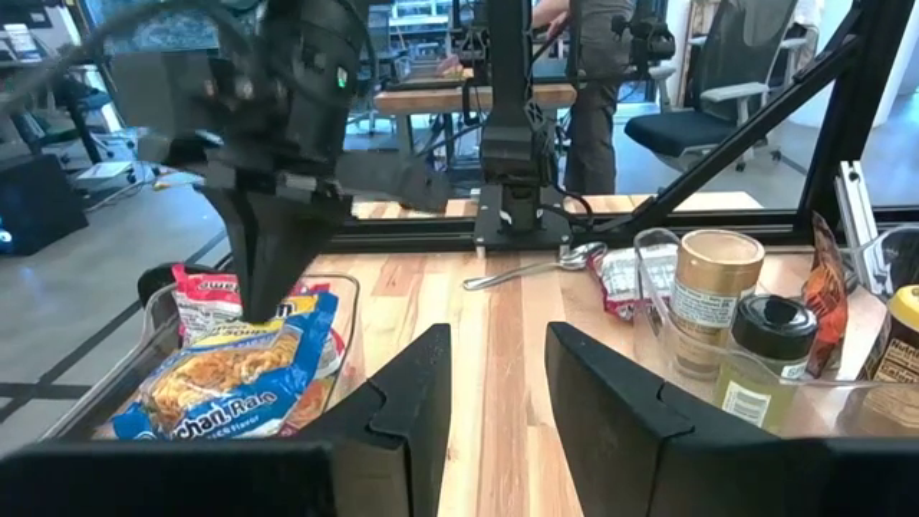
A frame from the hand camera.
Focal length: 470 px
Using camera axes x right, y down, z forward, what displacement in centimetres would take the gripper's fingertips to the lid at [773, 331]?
(17.7, 2.2, 16.8)
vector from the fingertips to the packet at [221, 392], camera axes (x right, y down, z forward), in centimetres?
(-14.4, 5.3, 14.8)
